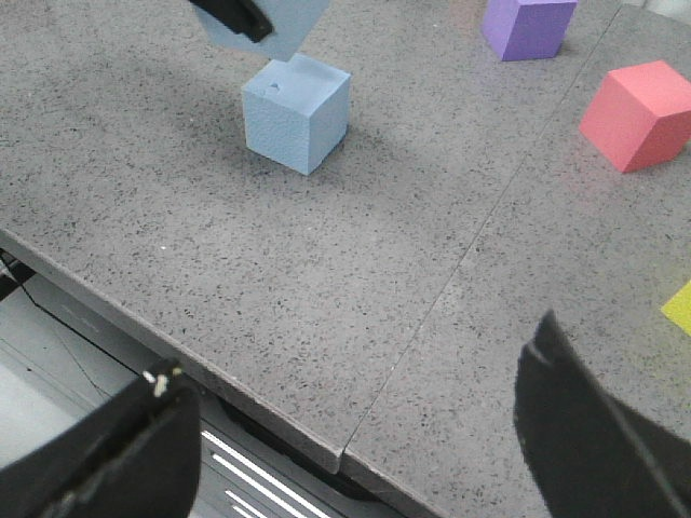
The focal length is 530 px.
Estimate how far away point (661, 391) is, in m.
0.332
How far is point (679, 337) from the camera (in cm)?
35.7
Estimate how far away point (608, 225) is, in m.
0.415
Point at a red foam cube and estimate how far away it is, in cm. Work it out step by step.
Pixel: (637, 119)
Opposite edges: (603, 84), (681, 148)
Size in pixels = √((681 − 603)² + (148 − 84)²) = 101 px
Physical size ≈ 8.8 cm
Distance from the camera = focal length × physical size / size in pixels = 530 × 8.8 / 101 = 46.2 cm
